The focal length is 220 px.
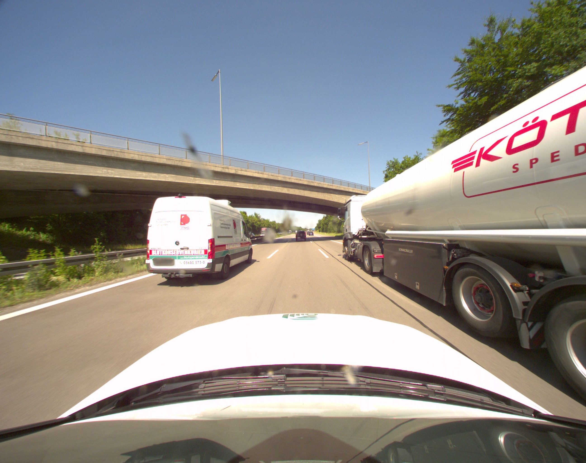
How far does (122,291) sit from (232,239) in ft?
11.2

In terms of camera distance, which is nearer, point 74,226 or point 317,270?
point 317,270

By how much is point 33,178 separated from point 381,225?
22.4 metres

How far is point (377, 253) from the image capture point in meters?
6.98

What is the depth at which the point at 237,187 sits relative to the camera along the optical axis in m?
23.1

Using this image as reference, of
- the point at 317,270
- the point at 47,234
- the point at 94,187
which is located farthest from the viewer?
the point at 47,234

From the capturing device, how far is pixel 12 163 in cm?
1362

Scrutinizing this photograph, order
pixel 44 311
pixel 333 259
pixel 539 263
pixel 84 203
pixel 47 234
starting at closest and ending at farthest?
pixel 539 263 < pixel 44 311 < pixel 333 259 < pixel 84 203 < pixel 47 234

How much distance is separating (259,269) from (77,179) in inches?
687

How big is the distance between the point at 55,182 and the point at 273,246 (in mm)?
17636

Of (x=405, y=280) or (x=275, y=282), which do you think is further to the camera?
(x=275, y=282)

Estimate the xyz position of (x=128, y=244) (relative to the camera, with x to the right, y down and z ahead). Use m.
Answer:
(-28.08, 2.36, 36.62)

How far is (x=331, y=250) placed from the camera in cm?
1721

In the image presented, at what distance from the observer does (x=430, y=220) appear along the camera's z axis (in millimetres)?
4311

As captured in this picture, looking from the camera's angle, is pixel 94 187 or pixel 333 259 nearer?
pixel 333 259

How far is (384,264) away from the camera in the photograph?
624 centimetres

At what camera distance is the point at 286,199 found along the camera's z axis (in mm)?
33165

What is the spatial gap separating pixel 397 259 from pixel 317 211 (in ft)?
143

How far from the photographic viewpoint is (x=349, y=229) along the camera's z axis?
36.3ft

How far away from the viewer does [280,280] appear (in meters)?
6.76

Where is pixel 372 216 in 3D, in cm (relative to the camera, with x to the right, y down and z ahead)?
(283, -51, 818)

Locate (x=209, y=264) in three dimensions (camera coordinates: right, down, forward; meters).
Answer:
(-2.43, 0.93, 6.06)

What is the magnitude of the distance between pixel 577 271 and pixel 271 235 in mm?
53997
